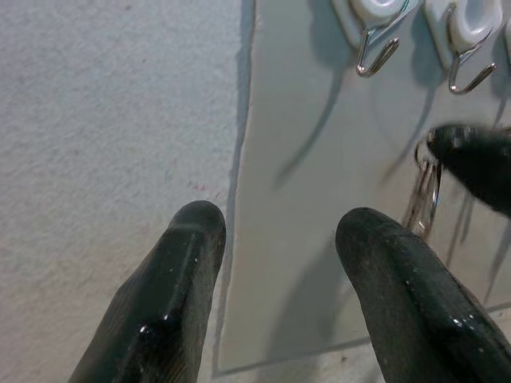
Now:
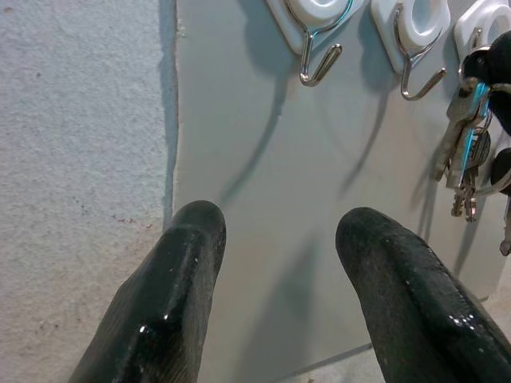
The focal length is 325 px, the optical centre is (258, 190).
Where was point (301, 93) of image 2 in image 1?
[356, 84]
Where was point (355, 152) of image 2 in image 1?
[401, 141]
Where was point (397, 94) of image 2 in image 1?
[444, 88]
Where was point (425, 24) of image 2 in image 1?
[477, 23]
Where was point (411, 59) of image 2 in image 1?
[461, 55]
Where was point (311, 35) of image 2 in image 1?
[369, 31]
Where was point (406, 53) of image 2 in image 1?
[456, 50]
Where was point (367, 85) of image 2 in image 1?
[416, 80]
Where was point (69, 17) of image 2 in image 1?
[171, 13]
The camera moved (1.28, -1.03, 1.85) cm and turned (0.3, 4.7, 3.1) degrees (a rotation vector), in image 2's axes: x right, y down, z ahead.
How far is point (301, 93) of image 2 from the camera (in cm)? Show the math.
Match in image 1: (356, 84)
Lens distortion: small
Without the rotation = (356, 84) rotated by (-0.3, -4.7, -3.1) degrees = (322, 84)
Disparity in x = 322 - 301 = 21 px
Pixels from centre = 322 - 258 = 64 px
Depth = (focal length * move right - pixels from centre * move ahead) / disparity = (325 * 1.28 - 64 * 1.85) / 21 = (416 - 118.4) / 21 = 297.6 / 21 = 14.2 cm
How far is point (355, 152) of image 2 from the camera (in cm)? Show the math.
Match in image 1: (401, 141)
Lens distortion: small
Without the rotation = (401, 141) rotated by (-0.3, -4.7, -3.1) degrees = (367, 138)
Disparity in y = 138 - 152 = -14 px
Pixels from centre = 138 - 190 = -52 px
Depth = (focal length * move down - pixels from centre * move ahead) / disparity = (325 * (-1.03) - (-52) * 1.85) / (-14) = (-334.75 - (-96.2)) / (-14) = -238.55 / (-14) = 17.0 cm
